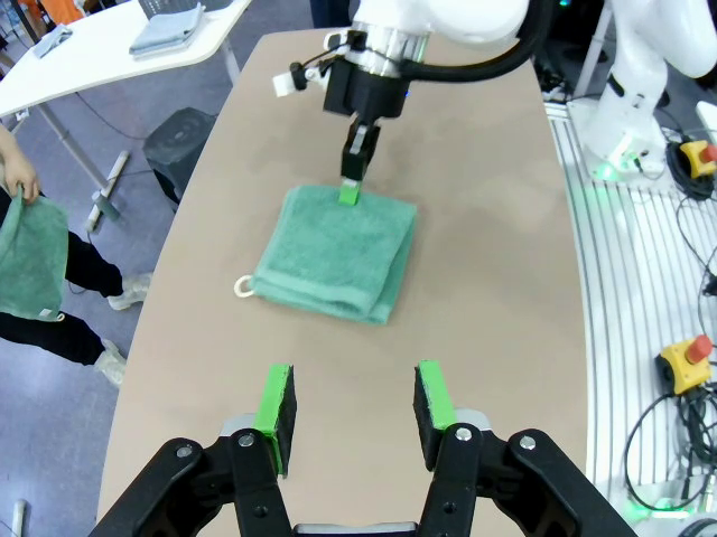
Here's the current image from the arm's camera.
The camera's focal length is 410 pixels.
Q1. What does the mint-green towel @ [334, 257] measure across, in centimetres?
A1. 17.3 centimetres

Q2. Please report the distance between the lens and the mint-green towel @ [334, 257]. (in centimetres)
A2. 49.9 centimetres

